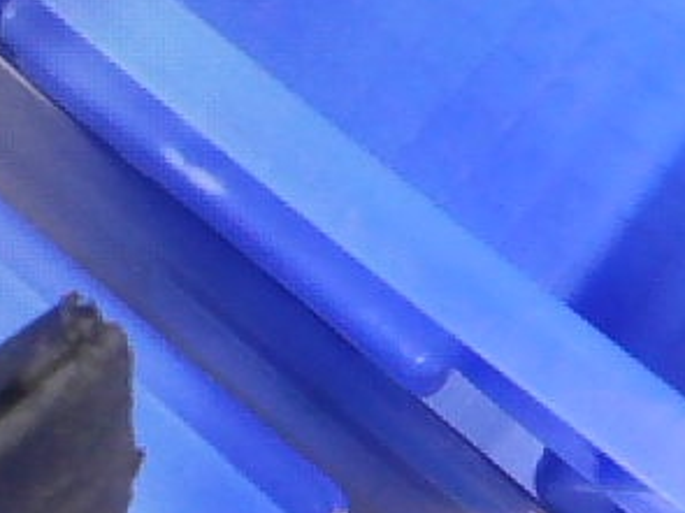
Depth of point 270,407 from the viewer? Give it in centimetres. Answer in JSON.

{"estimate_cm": 32.3}

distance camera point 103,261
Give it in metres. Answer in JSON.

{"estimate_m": 0.329}

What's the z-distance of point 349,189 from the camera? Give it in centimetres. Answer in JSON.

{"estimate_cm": 18.6}

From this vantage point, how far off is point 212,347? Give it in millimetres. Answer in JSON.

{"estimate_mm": 326}

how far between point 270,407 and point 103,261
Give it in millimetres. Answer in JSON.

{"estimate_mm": 62}

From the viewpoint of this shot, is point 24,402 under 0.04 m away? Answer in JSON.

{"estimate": false}

